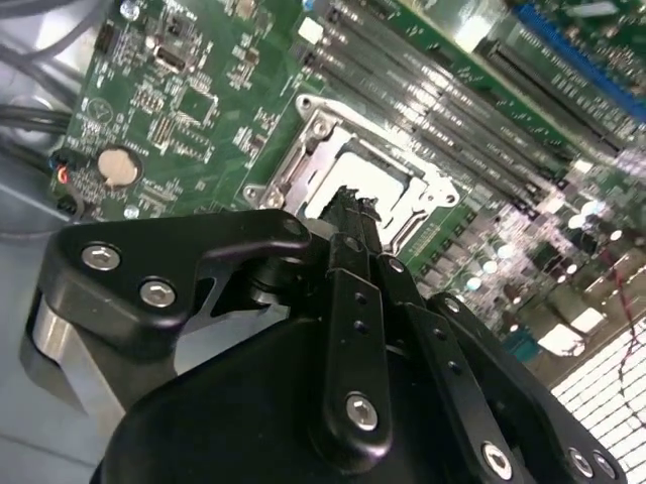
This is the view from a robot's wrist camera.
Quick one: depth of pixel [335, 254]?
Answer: 11.2 cm.
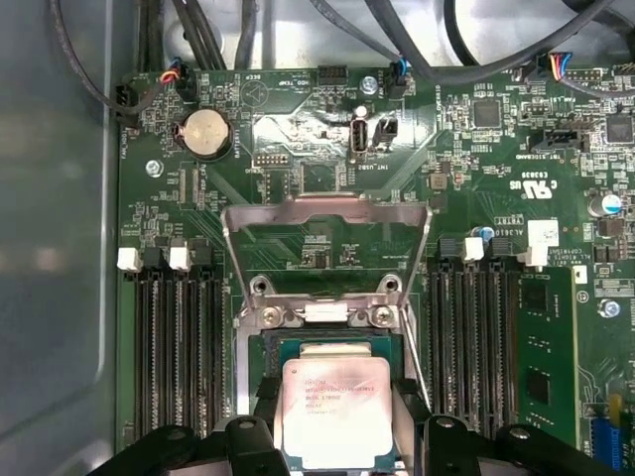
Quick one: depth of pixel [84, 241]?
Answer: 15.2 cm.
